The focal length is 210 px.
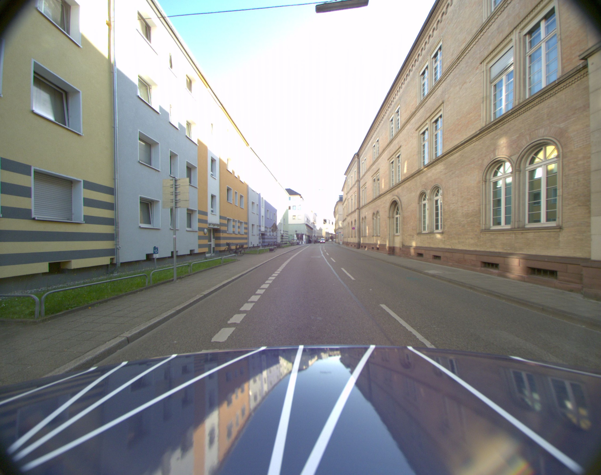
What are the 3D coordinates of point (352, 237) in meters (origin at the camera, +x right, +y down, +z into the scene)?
(8.59, -0.40, 35.95)

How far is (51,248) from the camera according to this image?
5877 millimetres

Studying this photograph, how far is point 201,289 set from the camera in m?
6.71

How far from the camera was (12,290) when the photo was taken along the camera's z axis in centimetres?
518

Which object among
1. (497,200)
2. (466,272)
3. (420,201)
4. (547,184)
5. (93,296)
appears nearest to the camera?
(93,296)

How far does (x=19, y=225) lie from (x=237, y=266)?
7.80m

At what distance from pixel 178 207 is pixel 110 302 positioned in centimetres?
327

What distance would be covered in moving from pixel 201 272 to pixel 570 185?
12656 millimetres

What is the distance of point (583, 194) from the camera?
5471 mm

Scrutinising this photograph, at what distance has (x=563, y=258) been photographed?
591 centimetres

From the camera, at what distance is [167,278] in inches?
311

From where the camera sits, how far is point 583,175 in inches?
216

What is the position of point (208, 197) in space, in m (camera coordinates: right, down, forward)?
(-6.62, -3.03, 15.04)

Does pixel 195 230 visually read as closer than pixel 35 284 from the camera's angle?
No

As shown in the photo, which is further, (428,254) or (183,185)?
(428,254)

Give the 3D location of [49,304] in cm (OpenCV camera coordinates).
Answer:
(-560, 143, 470)

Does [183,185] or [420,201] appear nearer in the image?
[183,185]

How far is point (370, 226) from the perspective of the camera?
84.4 feet

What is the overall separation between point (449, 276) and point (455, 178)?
4.93 metres

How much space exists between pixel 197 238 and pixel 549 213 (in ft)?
52.6

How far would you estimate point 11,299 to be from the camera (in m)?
5.08

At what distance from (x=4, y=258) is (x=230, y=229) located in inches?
573

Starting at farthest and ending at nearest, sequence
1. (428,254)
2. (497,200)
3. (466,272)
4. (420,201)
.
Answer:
(420,201)
(428,254)
(466,272)
(497,200)
